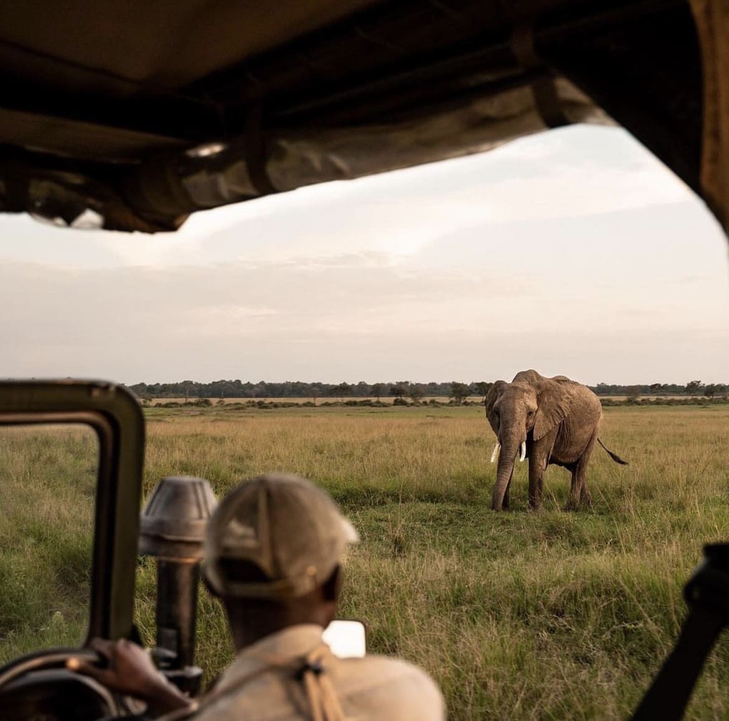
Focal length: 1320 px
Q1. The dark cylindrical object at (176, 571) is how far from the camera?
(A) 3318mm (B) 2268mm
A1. B

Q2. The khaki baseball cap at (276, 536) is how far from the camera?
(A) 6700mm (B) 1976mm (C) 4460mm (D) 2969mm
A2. B

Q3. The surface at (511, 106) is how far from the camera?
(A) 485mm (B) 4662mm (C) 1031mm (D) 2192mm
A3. D

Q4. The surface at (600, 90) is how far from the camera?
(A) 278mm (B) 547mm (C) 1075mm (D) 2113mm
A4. D

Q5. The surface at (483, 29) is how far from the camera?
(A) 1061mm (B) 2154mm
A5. B

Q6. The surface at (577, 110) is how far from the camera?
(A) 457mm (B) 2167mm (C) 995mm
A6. B

